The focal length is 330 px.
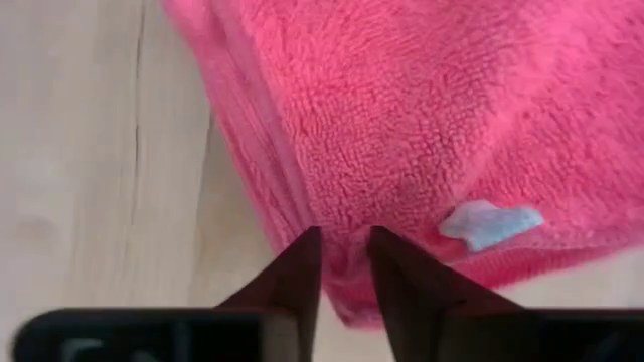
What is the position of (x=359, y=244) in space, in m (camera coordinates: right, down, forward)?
(0.013, 0.021, 0.108)

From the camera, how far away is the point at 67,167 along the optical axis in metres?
0.125

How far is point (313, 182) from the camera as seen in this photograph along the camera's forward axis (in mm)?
109

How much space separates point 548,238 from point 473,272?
2.7cm

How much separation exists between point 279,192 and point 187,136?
0.043m

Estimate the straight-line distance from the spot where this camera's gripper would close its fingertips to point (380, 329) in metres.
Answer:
0.045

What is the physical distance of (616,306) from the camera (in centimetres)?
12.7

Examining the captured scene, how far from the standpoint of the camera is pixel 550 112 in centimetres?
11.0

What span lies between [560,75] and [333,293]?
0.347 feet

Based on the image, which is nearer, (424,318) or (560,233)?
(424,318)

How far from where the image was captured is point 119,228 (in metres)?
0.127

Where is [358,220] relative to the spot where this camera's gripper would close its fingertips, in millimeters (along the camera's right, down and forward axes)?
(2, -6, 1)

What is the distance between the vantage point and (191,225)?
0.127m

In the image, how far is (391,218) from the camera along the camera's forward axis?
110mm

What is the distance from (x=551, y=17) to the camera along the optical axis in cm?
10.8

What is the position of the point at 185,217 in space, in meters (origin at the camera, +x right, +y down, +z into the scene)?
(-0.052, 0.014, 0.126)

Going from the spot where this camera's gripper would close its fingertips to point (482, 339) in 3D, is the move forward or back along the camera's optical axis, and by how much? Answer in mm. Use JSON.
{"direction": "back", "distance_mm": 59}

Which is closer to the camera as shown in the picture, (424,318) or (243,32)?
(424,318)

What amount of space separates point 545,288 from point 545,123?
0.064 m

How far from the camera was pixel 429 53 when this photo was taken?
10.8 centimetres

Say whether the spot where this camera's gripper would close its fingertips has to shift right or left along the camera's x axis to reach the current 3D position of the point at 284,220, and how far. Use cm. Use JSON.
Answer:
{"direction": "left", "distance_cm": 2.3}

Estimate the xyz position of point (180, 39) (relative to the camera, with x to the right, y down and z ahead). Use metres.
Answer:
(-0.052, -0.053, 0.122)

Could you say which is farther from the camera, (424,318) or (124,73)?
(124,73)

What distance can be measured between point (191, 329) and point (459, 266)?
0.097 meters

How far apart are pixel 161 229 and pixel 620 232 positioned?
0.164 m
